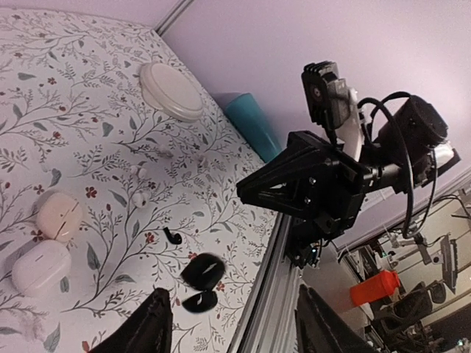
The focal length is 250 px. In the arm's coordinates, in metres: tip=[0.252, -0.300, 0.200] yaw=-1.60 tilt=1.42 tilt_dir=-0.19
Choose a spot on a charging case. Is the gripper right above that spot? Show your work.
Charging case: at (45, 265)
Spot straight below the gripper: (88, 337)
Error right in the image ≈ -0.066 m
Error up in the image ≈ 0.041 m
Image right, in the arm's axes = (cos(yaw), sin(yaw)) = (cos(-1.60), sin(-1.60)) = (-0.029, -1.000)
Image up, in the arm's axes = (-sin(yaw), cos(yaw)) = (1.000, -0.029)
Move = error right * image right + error up * image up = -0.066 * (-0.029, -1.000) + 0.041 * (1.000, -0.029) = (0.043, 0.065) m
Target = tip + move = (0.252, -0.300) + (0.043, 0.065) = (0.295, -0.235) m
Length of the move = sqrt(0.043^2 + 0.065^2) = 0.078 m
Lined up (within 0.02 m)? 0.078 >= 0.02, so no
